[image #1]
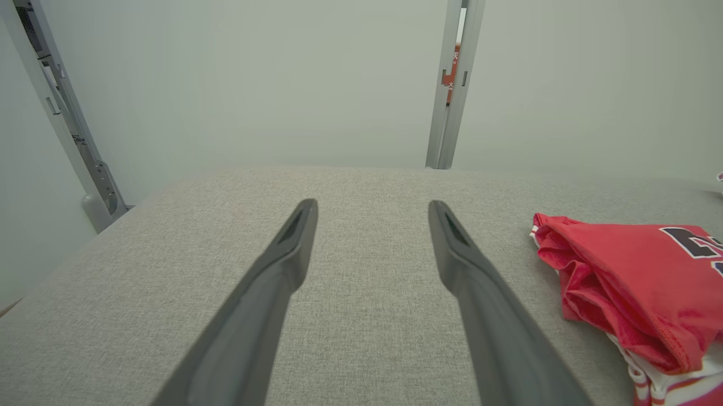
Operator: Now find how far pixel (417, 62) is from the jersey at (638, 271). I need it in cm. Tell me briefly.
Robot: About 60 centimeters.
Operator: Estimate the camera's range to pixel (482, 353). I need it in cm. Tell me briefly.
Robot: About 6 centimeters from the camera.
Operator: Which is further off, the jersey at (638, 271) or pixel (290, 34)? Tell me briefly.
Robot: Pixel (290, 34).
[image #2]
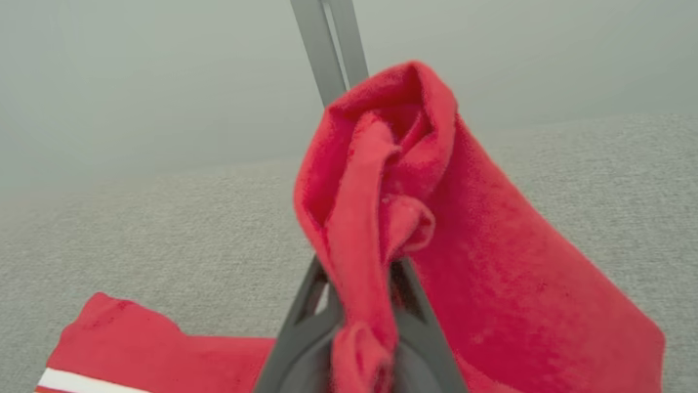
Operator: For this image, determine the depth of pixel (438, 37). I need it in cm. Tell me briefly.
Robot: Maybe 62 centimeters.
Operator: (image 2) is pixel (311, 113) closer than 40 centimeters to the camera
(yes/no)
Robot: no
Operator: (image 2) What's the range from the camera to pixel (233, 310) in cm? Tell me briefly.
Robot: Close to 27 centimeters.
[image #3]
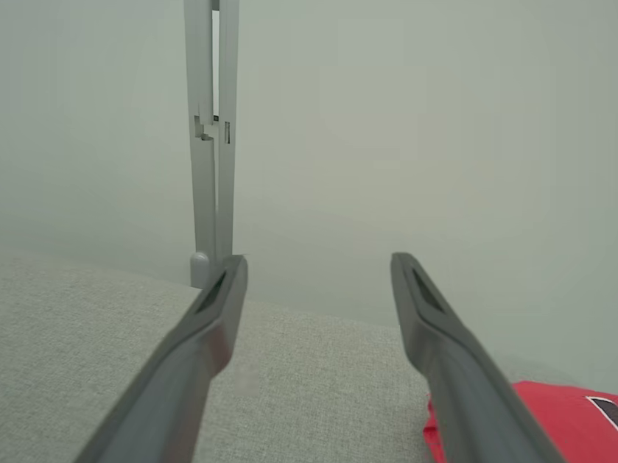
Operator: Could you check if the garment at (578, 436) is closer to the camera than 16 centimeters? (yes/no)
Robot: no
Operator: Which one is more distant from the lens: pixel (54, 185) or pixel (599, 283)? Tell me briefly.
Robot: Pixel (54, 185) sits farther back.
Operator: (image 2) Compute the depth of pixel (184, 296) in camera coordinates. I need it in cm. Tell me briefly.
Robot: 29 centimeters from the camera.
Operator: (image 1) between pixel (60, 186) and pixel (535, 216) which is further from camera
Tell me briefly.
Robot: Looks like pixel (60, 186).
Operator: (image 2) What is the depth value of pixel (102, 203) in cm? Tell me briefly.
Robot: Depth: 44 centimeters.
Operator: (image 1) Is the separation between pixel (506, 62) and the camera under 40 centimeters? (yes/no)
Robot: no
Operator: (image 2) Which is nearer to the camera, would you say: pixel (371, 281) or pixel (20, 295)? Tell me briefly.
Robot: Closer: pixel (371, 281)
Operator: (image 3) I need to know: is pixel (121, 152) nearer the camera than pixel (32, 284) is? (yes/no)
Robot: no
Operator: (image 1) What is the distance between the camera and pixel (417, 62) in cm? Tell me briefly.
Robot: Close to 67 centimeters.
